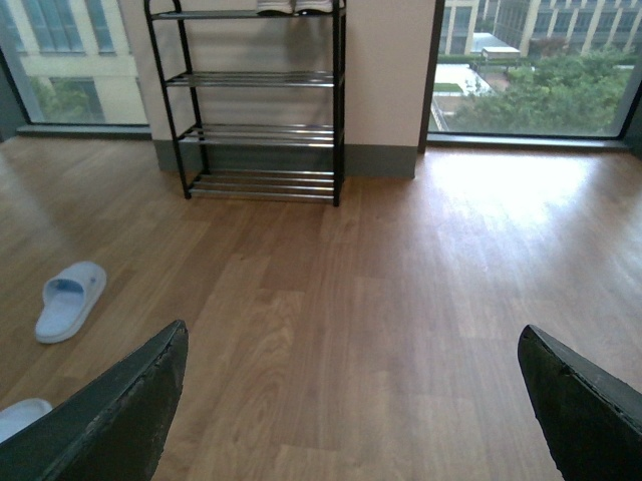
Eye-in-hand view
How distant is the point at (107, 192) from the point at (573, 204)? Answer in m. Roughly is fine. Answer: My estimate is 1.5 meters.
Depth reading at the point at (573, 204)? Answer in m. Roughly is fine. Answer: The depth is 1.2 meters.
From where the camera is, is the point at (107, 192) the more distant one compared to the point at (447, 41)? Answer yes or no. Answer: No
